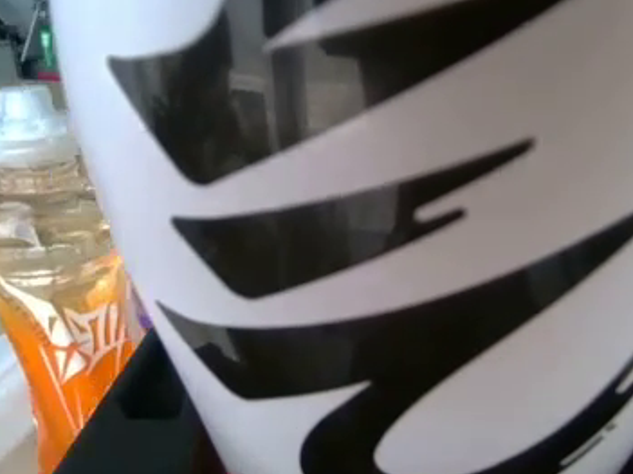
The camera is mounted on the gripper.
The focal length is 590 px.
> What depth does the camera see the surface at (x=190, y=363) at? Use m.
0.069
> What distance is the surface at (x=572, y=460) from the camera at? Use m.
0.066
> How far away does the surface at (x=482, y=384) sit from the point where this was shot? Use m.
0.058
